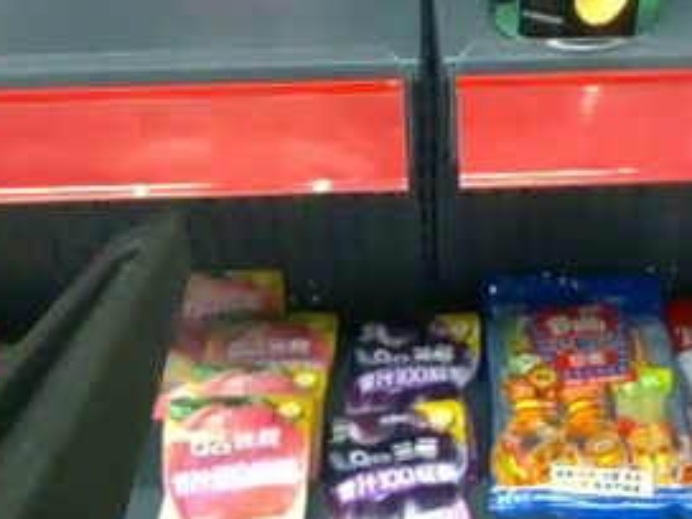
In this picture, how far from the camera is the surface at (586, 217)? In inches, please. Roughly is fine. The camera is 28 inches from the surface at (586, 217).
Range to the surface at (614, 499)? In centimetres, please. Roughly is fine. About 57 centimetres.
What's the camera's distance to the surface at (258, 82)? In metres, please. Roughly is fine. 0.30 metres.
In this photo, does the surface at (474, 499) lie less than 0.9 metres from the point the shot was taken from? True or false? true
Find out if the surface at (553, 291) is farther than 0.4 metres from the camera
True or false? true
